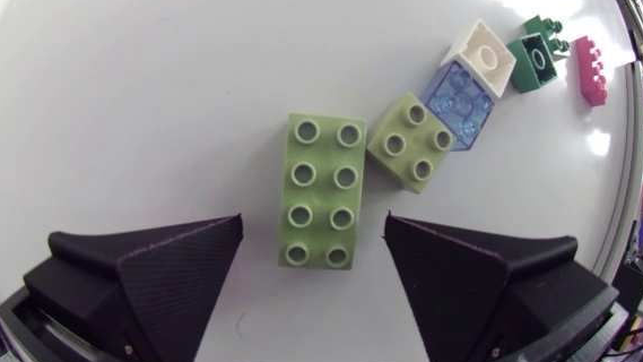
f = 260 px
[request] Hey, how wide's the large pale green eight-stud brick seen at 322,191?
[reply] 3.0 centimetres
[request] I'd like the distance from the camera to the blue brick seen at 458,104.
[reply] 10.1 centimetres
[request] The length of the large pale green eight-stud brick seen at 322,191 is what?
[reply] 6.1 centimetres
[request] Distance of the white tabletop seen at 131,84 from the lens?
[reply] 11.6 centimetres
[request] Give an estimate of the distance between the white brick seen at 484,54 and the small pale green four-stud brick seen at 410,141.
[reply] 6.6 centimetres
